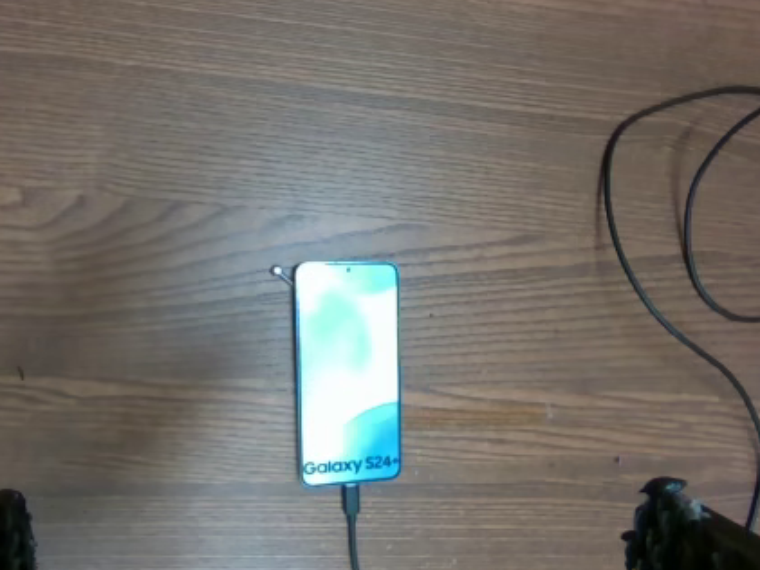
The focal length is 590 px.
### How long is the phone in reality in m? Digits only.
0.156

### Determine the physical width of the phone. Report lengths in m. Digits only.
0.075

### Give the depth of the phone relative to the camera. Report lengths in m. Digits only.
0.415

